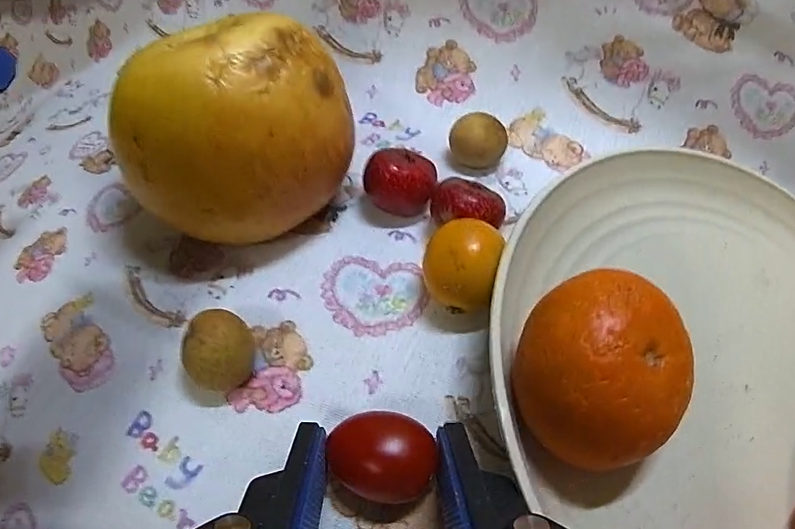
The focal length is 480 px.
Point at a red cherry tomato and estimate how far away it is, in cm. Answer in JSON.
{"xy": [382, 454], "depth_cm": 10.8}
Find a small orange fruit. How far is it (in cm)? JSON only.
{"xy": [603, 370], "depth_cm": 9.5}
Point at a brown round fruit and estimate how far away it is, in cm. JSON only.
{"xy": [478, 135], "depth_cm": 17.9}
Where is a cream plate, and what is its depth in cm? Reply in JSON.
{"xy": [783, 265], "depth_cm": 15.1}
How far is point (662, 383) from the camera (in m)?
0.09
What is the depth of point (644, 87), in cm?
17.6
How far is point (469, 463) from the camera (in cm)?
9.9
